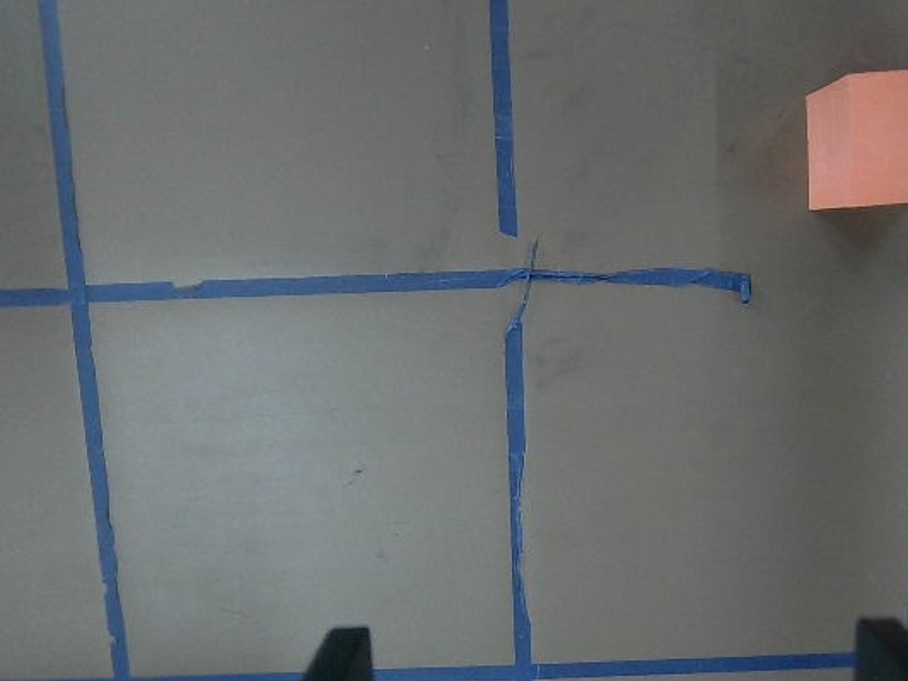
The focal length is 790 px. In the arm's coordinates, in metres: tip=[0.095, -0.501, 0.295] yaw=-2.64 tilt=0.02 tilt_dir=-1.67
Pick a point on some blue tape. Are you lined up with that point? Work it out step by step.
Blue tape: pixel (502, 106)
Going straight down, the gripper lands at: (568, 413)
Offset right in the image ≈ -0.032 m
Offset up in the image ≈ 0.172 m
Image right, in the arm's axes = (cos(yaw), sin(yaw)) = (cos(-2.64), sin(-2.64)) = (-0.877, -0.481)
Image up, in the arm's axes = (-sin(yaw), cos(yaw)) = (0.481, -0.877)
Move = offset right × image right + offset up × image up = -0.032 × (-0.877, -0.481) + 0.172 × (0.481, -0.877) = (0.111, -0.135) m
New position = tip + move = (0.095, -0.501) + (0.111, -0.135) = (0.206, -0.636) m
Distance to move = √(0.111² + (-0.135)²) = 0.175 m
Lined up (within 0.02 m)? 0.175 ≥ 0.02, so no
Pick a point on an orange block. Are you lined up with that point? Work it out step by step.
Orange block: pixel (884, 130)
Going straight down, the gripper lands at: (568, 413)
Offset right in the image ≈ 0.152 m
Offset up in the image ≈ 0.144 m
Image right, in the arm's axes = (cos(yaw), sin(yaw)) = (cos(-2.64), sin(-2.64)) = (-0.877, -0.481)
Image up, in the arm's axes = (-sin(yaw), cos(yaw)) = (0.481, -0.877)
Move = offset right × image right + offset up × image up = 0.152 × (-0.877, -0.481) + 0.144 × (0.481, -0.877) = (-0.064, -0.199) m
New position = tip + move = (0.095, -0.501) + (-0.064, -0.199) = (0.031, -0.700) m
Distance to move = √((-0.064)² + (-0.199)²) = 0.209 m
Lined up (within 0.02 m)? 0.209 ≥ 0.02, so no
